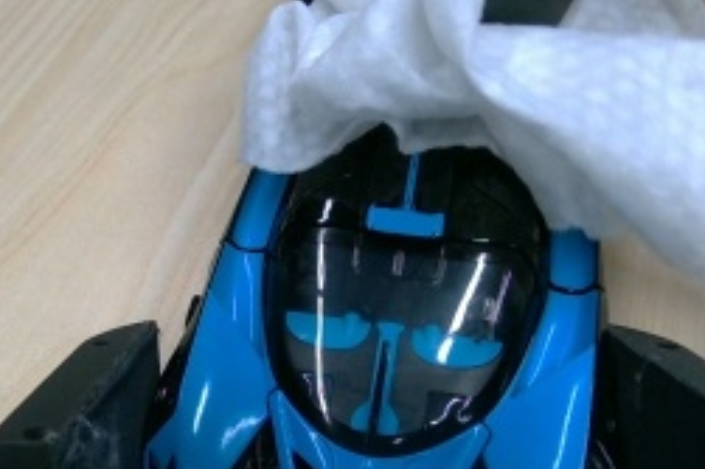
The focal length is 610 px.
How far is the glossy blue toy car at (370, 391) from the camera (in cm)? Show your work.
Actual size ≈ 5.7 cm
Endpoints: (157, 394), (590, 389)
Size in the image = √((590 - 157)² + (394 - 389)²) = 433 px
Depth = focal length · actual size / size in the image = 610 · 5.7 / 433 = 8.0 cm
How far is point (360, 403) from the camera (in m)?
0.080
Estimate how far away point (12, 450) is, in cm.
6.0
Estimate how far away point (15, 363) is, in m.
0.125
